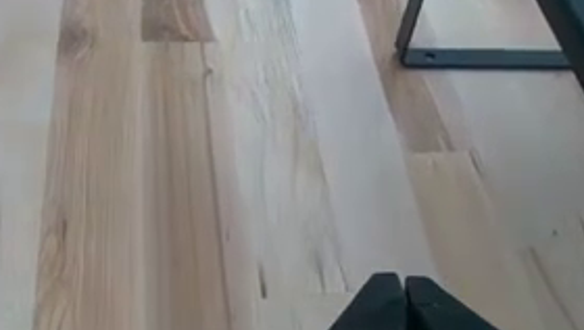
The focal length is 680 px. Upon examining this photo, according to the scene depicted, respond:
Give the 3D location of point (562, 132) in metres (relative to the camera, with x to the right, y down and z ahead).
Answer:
(0.153, -0.018, 0.376)

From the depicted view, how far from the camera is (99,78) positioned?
359 mm

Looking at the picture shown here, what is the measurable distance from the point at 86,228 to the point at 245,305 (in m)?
0.078

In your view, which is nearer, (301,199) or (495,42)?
(301,199)

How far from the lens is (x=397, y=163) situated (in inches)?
13.70

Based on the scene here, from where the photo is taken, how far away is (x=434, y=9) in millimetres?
430

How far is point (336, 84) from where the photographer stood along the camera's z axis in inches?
14.89

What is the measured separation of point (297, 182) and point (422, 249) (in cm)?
6.8

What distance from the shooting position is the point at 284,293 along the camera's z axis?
0.293m

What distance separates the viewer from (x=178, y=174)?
32.7 cm

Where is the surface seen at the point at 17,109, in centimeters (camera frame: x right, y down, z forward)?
(-13.2, -2.6, 34.0)

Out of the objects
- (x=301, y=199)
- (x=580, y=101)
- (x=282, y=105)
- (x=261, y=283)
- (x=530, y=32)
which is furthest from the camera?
(x=530, y=32)

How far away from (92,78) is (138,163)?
0.061 meters

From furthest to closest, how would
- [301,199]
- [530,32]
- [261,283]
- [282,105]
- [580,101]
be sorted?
[530,32] > [580,101] > [282,105] > [301,199] > [261,283]

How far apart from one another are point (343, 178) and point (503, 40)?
160 millimetres

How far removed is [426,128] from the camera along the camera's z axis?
1.200ft

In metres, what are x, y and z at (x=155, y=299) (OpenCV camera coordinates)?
(-0.056, 0.056, 0.285)

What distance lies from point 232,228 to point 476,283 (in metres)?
0.115

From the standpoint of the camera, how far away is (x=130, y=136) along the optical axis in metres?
0.338

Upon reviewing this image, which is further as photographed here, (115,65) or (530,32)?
(530,32)

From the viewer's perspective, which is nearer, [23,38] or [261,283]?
[261,283]

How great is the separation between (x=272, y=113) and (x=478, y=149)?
0.368ft

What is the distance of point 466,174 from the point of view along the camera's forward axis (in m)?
0.348
